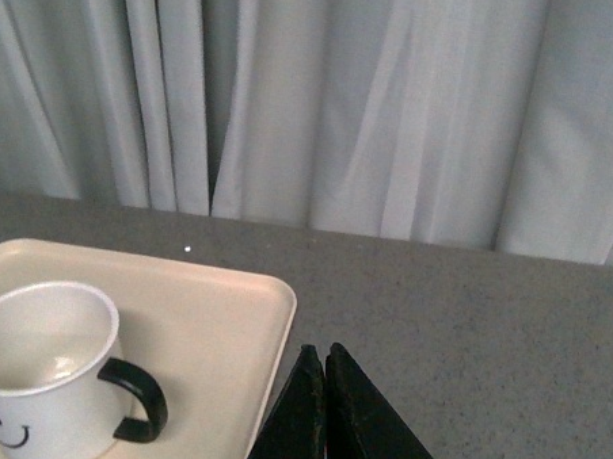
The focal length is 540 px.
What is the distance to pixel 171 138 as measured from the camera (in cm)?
55.3

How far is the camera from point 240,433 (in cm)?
36.4

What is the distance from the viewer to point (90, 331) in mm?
359

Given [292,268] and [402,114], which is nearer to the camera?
[402,114]

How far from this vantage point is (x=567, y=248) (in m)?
0.532

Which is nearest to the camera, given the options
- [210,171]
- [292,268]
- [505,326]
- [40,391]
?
[40,391]

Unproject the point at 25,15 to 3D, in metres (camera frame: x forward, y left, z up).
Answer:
(0.508, 0.272, 0.207)

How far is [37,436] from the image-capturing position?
30.3 cm

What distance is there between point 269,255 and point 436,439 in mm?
246

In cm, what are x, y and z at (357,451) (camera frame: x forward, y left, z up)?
(7.3, -0.7, -3.0)

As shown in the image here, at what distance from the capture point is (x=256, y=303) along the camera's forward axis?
1.573 ft

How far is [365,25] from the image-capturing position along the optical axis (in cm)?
43.8

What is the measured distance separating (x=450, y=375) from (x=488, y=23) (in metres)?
0.280

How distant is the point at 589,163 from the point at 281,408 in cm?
46.2

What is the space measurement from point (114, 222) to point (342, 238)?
25.0 cm

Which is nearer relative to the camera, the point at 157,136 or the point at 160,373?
the point at 160,373

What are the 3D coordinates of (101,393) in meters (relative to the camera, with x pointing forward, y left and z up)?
(0.313, 0.122, -0.098)

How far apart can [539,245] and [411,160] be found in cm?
15.7

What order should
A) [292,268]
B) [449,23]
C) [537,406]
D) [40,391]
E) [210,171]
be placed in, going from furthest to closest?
[210,171] → [292,268] → [449,23] → [537,406] → [40,391]

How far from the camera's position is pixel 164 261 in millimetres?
511

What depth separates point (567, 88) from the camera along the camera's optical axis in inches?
17.23

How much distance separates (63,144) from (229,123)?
20.9cm

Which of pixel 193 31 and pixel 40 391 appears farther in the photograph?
pixel 193 31
